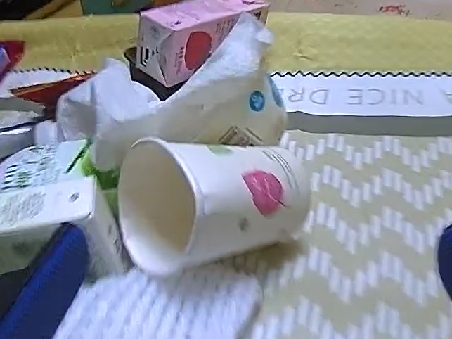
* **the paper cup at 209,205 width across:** 57 millimeters
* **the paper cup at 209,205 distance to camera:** 179 millimeters
